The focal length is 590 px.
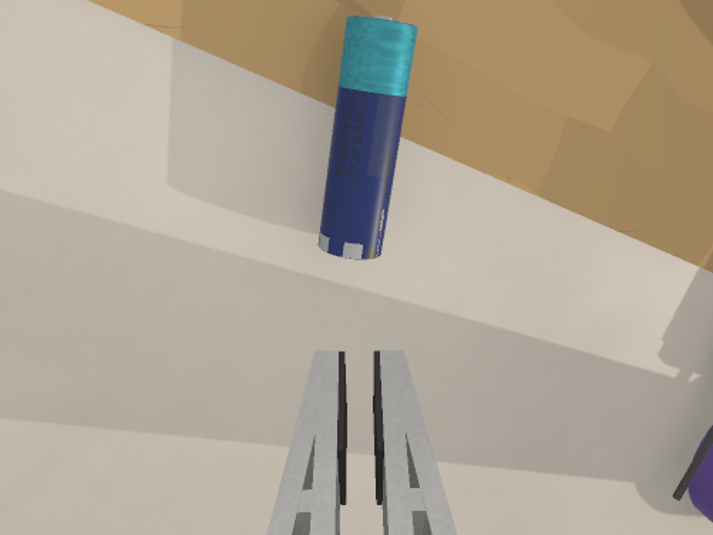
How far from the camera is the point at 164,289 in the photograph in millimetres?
192

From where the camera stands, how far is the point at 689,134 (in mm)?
233

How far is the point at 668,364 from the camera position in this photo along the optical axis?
27.7cm

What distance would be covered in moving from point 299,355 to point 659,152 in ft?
0.53

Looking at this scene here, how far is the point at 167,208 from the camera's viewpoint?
0.18 m

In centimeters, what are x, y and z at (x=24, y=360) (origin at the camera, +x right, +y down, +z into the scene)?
(-10.4, 2.9, 18.6)

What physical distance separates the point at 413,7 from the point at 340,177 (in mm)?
58

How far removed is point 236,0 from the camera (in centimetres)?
16.8

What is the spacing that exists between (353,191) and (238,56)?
0.05 m

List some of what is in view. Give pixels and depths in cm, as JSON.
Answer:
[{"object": "battery", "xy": [366, 134], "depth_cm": 17.2}]

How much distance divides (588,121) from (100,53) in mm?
165

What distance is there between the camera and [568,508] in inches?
11.47

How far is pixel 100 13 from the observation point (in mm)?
160

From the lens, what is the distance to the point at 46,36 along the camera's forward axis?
0.16 m

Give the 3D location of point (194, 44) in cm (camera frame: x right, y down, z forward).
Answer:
(-4.6, -6.3, 16.9)
